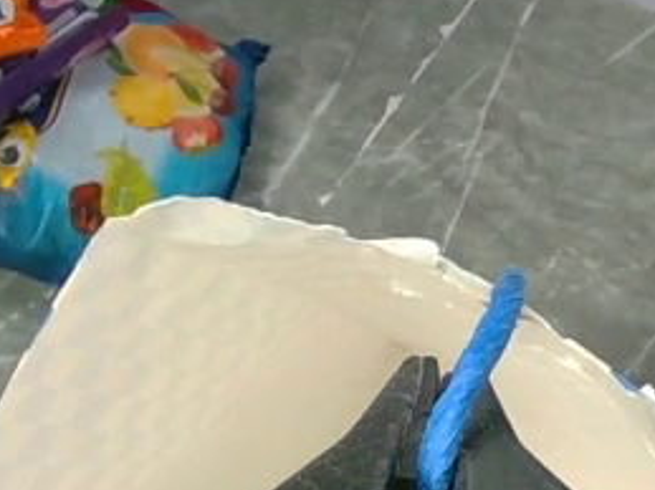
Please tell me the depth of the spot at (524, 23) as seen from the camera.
672 millimeters.

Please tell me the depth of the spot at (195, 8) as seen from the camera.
690 millimeters.

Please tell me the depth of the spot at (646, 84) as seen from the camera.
641 millimeters.

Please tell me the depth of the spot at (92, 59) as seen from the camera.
587 millimeters.

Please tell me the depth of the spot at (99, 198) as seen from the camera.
562 millimeters.

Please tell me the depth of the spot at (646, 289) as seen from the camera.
568 millimeters.

